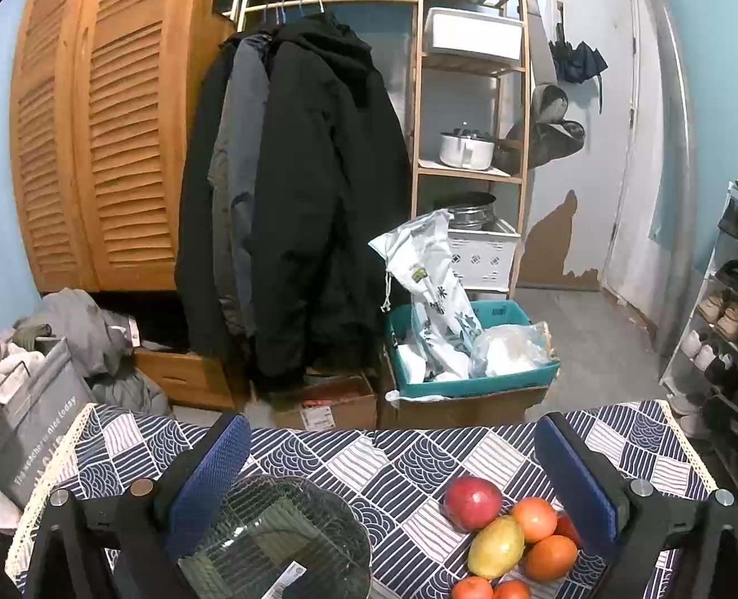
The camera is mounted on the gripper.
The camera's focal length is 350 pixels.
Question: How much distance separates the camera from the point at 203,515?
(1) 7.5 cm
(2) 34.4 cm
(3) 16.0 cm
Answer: (1)

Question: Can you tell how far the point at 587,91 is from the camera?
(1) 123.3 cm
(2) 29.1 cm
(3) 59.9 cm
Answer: (1)

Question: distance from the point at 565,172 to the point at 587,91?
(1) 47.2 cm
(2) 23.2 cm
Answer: (1)

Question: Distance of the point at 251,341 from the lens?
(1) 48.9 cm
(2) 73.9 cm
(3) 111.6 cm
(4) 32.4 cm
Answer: (2)

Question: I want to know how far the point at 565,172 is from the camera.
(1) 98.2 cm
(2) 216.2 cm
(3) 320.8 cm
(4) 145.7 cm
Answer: (4)

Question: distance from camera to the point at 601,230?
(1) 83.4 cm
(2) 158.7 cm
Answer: (2)

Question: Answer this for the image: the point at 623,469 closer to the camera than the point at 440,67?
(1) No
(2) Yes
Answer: (2)

